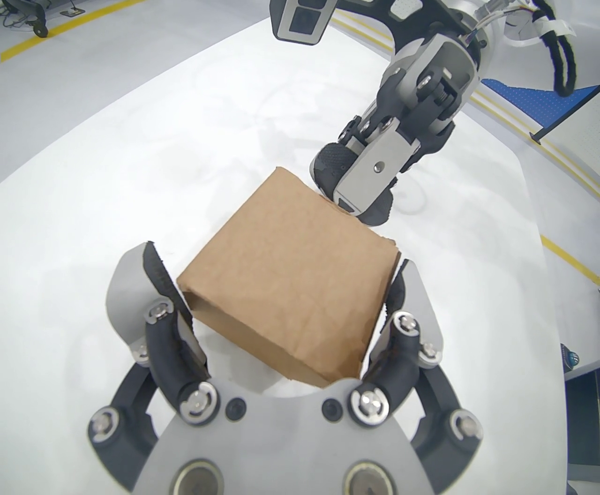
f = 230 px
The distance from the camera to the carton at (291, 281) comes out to 9.3 centimeters.
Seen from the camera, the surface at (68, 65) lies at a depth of 100.3 centimeters.
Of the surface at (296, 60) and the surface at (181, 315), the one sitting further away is the surface at (296, 60).
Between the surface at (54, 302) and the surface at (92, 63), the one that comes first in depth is the surface at (54, 302).
